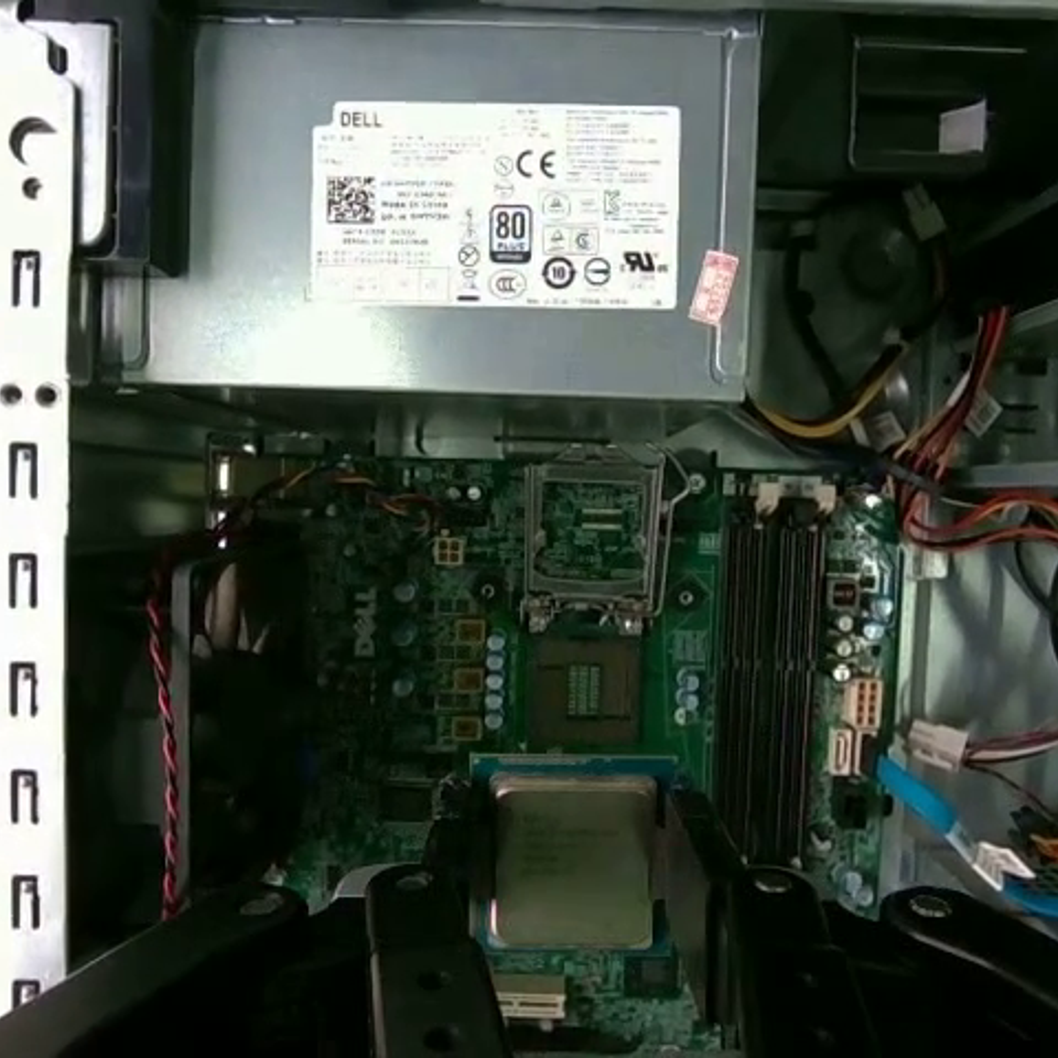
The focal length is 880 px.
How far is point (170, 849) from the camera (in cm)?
18.4
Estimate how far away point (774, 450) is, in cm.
33.4
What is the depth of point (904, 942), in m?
0.103
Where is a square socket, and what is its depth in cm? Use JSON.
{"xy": [591, 686], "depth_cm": 33.2}
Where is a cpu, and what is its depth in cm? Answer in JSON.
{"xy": [569, 856], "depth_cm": 15.9}
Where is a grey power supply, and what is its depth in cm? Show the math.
Position in the image: (439, 221)
Edges: (193, 190), (750, 210)
Apparent span = √((750 − 193)² + (210 − 190)²) = 557 px
Physical span ≈ 11.8 cm
Depth = focal length × physical span / apparent span = 880 × 11.8 / 557 = 18.6 cm
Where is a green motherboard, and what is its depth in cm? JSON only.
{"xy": [419, 640], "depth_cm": 33.2}
